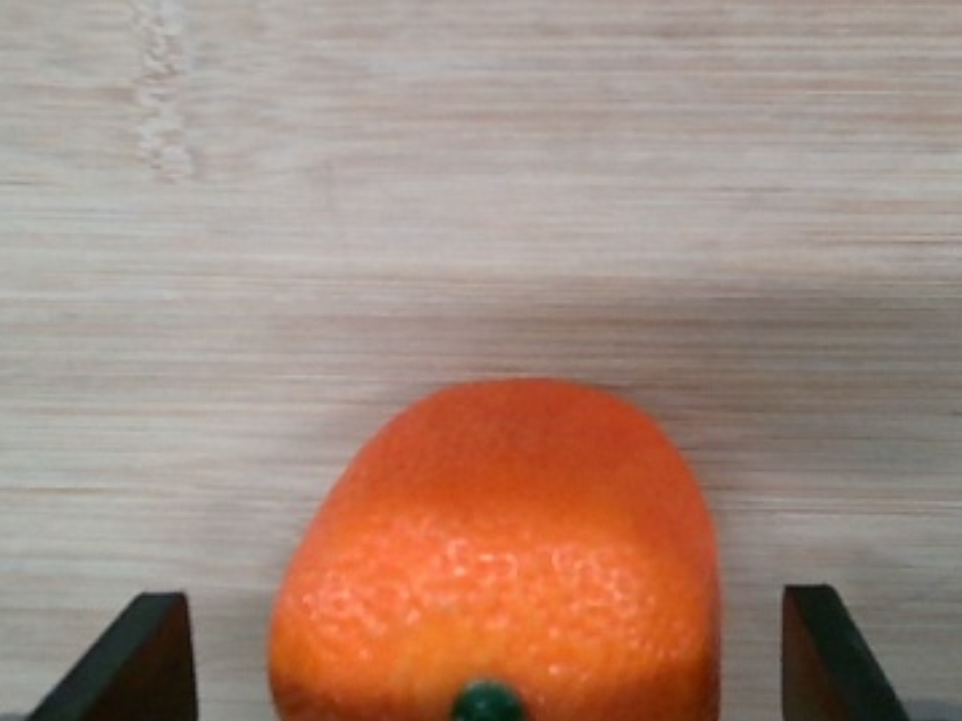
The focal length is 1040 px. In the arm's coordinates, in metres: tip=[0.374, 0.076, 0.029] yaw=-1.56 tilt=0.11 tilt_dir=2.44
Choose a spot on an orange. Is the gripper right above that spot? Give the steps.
Orange: pixel (494, 620)
Going straight down, the gripper lands at: (492, 659)
Offset right in the image: about 0.005 m
Offset up in the image: about 0.024 m
Image right, in the arm's axes = (cos(yaw), sin(yaw)) = (cos(-1.56), sin(-1.56)) = (0.011, -1.000)
Image up, in the arm's axes = (-sin(yaw), cos(yaw)) = (1.000, 0.011)
Move = offset right * image right + offset up * image up = 0.005 * (0.011, -1.000) + 0.024 * (1.000, 0.011) = (0.024, -0.005) m
Goal = tip + move = (0.374, 0.076) + (0.024, -0.005) = (0.398, 0.071) m
Distance to move = sqrt(0.024^2 + (-0.005)^2) = 0.025 m
Lined up (within 0.02 m)? 0.025 >= 0.02, so no
